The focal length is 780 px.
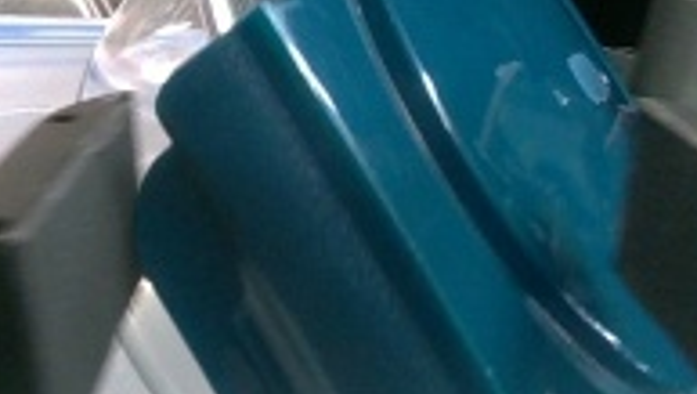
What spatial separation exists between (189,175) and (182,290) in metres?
0.021

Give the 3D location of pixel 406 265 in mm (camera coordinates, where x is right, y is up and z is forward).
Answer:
(8, -10, 114)

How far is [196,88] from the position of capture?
0.102 m

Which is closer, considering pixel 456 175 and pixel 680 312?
pixel 680 312

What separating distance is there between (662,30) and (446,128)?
6.9cm

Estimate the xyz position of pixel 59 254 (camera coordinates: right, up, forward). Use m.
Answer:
(-0.031, -0.006, 0.082)

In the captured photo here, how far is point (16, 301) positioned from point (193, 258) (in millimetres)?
38

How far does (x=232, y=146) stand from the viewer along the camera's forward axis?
11.1cm

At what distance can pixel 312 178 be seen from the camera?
0.115 m

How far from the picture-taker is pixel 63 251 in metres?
0.083

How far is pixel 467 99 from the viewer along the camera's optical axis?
143 millimetres

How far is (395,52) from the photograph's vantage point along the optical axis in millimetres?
135

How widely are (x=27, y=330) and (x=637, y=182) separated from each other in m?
0.082

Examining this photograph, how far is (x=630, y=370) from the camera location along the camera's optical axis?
0.133 meters

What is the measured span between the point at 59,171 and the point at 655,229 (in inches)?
2.99

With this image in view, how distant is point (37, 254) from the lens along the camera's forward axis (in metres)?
0.077

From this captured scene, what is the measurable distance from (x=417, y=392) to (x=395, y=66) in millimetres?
54

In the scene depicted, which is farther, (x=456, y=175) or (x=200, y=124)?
(x=456, y=175)

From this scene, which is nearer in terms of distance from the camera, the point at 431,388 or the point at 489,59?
the point at 431,388

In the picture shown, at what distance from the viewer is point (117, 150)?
100 mm

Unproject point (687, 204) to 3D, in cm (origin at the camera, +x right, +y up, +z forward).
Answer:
(4.2, -0.1, 9.7)
